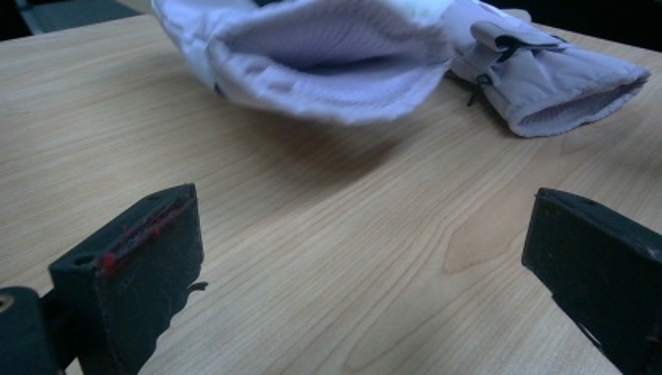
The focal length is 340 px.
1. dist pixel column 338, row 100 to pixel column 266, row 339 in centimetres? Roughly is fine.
10 cm
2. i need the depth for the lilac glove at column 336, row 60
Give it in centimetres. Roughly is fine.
16 cm
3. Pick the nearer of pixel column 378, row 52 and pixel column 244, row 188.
pixel column 378, row 52
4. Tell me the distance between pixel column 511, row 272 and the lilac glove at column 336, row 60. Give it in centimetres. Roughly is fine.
12 cm
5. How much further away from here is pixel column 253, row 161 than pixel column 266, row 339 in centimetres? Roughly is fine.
8 cm
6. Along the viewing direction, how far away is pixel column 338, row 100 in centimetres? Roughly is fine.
15 cm
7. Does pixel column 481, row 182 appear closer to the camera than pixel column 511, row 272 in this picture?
no
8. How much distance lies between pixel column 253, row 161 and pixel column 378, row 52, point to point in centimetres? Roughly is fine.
9 cm
